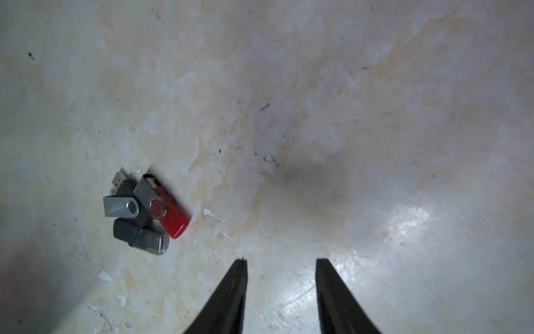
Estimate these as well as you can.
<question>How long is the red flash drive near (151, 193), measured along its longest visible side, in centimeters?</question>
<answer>Probably 5.4 cm.</answer>
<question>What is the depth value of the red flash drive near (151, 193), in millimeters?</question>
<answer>Its depth is about 152 mm.</answer>
